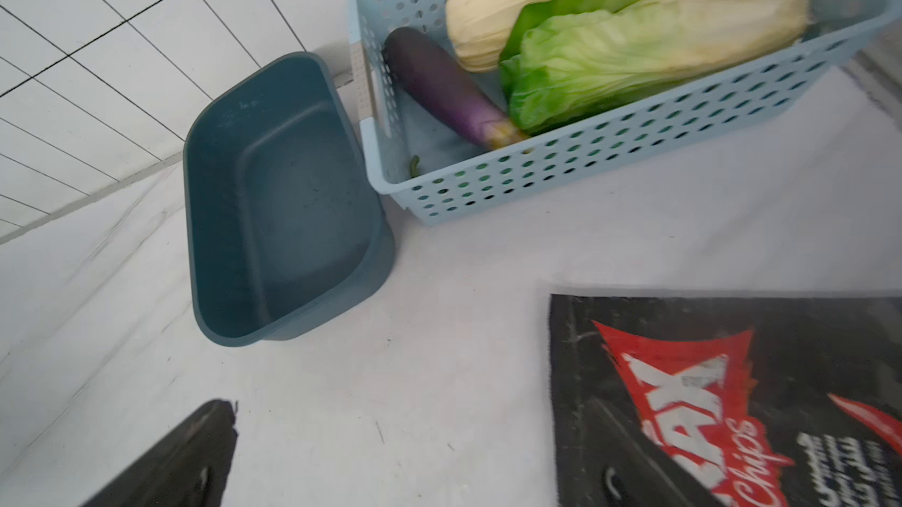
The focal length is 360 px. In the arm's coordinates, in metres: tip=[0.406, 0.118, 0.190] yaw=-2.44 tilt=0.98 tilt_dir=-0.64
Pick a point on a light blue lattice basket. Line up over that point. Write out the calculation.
Light blue lattice basket: pixel (631, 149)
Going straight down, the gripper lands at: (493, 417)
Offset right in the picture ≈ 0.114 m
Offset up in the picture ≈ 0.154 m
Picture right, in the arm's axes = (cos(yaw), sin(yaw)) = (cos(-2.44), sin(-2.44)) = (-0.764, -0.645)
Picture up, in the arm's axes = (-sin(yaw), cos(yaw)) = (0.645, -0.764)
Move = offset right * picture right + offset up * picture up = 0.114 * (-0.764, -0.645) + 0.154 * (0.645, -0.764) = (0.012, -0.191) m
Goal = tip + move = (0.406, 0.118) + (0.012, -0.191) = (0.418, -0.073) m
Length of the move = sqrt(0.012^2 + (-0.191)^2) = 0.191 m
Lined up already (within 0.02 m)? 0.191 >= 0.02, so no
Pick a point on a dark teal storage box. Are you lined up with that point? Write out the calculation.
Dark teal storage box: pixel (280, 200)
Going straight down, the gripper lands at: (493, 417)
Offset right in the picture ≈ -0.202 m
Offset up in the picture ≈ 0.189 m
Picture right, in the arm's axes = (cos(yaw), sin(yaw)) = (cos(-2.44), sin(-2.44)) = (-0.764, -0.645)
Picture up, in the arm's axes = (-sin(yaw), cos(yaw)) = (0.645, -0.764)
Move = offset right * picture right + offset up * picture up = -0.202 * (-0.764, -0.645) + 0.189 * (0.645, -0.764) = (0.276, -0.014) m
Goal = tip + move = (0.406, 0.118) + (0.276, -0.014) = (0.682, 0.104) m
Length of the move = sqrt(0.276^2 + (-0.014)^2) = 0.276 m
Lined up (within 0.02 m)? 0.276 >= 0.02, so no
